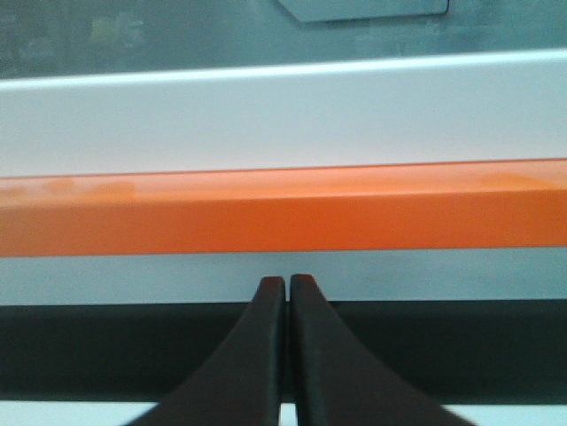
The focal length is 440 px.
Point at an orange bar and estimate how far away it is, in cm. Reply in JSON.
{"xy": [505, 203], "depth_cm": 14.4}
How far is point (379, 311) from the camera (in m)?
0.196
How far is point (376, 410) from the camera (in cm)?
6.2
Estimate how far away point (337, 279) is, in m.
0.184
